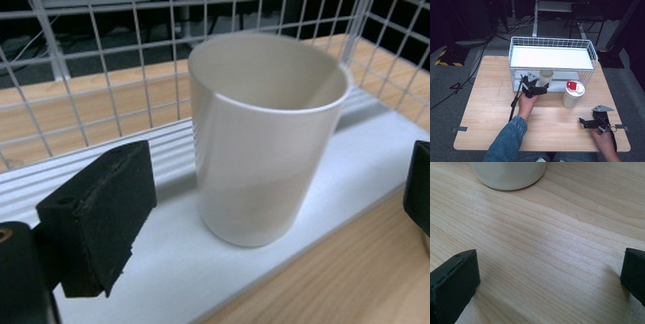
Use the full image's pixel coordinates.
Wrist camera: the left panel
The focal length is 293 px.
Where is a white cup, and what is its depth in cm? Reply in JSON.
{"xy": [264, 142], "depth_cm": 11.1}
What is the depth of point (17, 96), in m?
0.275
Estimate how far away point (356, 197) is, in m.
0.218
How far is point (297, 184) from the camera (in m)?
0.139
